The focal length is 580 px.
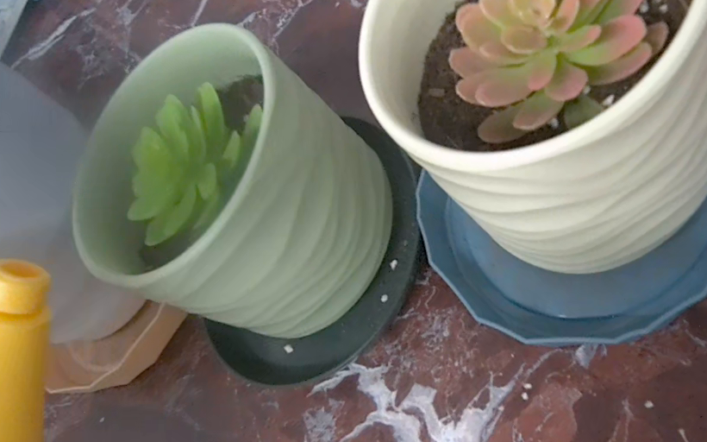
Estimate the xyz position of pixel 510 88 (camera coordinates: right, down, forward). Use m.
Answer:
(0.047, -0.036, 0.168)

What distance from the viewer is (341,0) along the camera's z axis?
1.183ft

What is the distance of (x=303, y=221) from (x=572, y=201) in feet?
0.34

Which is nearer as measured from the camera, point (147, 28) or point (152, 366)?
point (152, 366)

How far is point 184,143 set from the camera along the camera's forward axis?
0.23 metres

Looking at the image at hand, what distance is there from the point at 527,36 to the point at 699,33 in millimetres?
48

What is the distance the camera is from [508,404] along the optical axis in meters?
0.22

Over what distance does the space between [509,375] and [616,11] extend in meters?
0.13

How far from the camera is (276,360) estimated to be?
0.29 m

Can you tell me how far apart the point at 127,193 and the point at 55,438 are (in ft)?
0.59

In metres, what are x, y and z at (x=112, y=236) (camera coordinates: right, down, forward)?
(-0.092, 0.006, 0.249)

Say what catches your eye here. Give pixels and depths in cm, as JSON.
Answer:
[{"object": "pink succulent", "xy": [546, 43], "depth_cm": 15.9}]

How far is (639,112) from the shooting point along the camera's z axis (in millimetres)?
129

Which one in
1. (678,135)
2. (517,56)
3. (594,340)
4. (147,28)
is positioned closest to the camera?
(678,135)

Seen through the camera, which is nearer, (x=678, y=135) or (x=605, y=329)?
(x=678, y=135)

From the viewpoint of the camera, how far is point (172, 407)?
32.2 centimetres

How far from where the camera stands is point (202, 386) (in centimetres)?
31.5

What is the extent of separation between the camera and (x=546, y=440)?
20.6 centimetres
